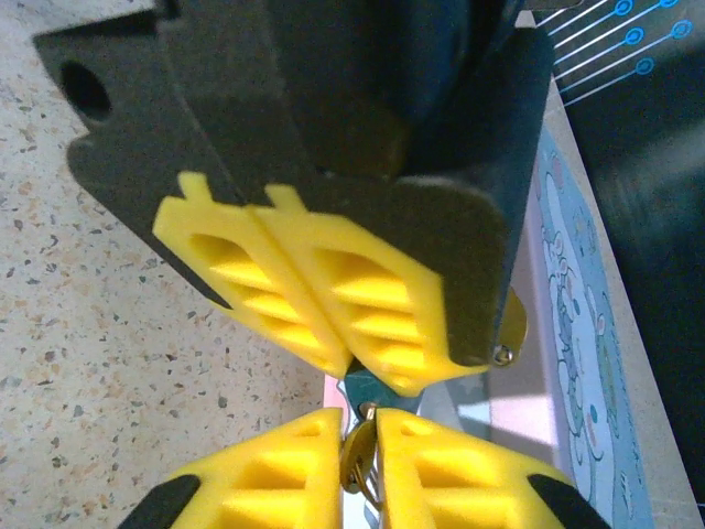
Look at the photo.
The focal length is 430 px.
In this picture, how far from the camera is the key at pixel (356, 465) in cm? 9 centimeters
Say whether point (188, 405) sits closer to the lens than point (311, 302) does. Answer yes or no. no
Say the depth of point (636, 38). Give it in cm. 48 centimeters
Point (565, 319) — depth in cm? 13 centimeters
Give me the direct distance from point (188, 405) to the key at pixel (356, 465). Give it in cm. 7 centimeters
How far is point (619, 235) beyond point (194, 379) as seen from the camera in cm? 38 centimeters
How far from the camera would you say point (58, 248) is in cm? 12 centimeters
